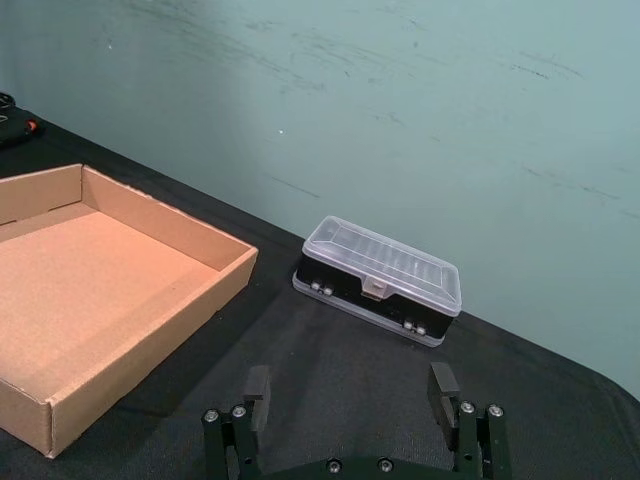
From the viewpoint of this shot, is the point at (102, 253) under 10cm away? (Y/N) N
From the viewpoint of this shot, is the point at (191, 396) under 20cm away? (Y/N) N
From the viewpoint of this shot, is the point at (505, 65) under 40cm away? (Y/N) N
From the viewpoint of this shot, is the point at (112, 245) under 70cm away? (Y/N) Y
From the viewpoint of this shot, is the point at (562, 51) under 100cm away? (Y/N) Y
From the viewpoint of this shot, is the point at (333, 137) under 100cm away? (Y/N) Y
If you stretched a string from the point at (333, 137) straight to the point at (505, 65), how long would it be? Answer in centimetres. 28.8cm
